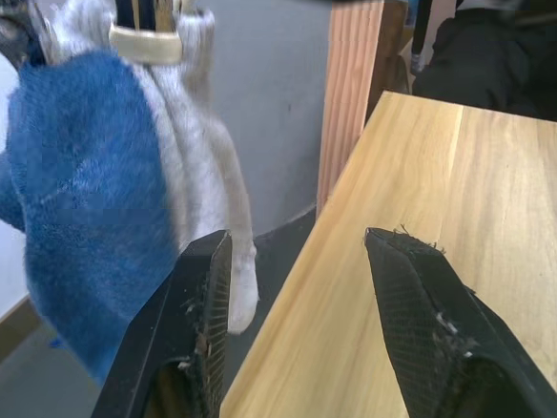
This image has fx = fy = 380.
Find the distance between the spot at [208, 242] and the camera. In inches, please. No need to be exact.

3 inches.

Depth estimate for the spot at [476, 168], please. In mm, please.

390 millimeters.

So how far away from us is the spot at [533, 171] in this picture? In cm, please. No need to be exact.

39 centimeters.

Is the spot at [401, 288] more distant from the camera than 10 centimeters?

No.

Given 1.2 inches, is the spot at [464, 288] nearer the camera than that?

No.

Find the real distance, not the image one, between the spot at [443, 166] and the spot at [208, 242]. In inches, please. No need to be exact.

14 inches.

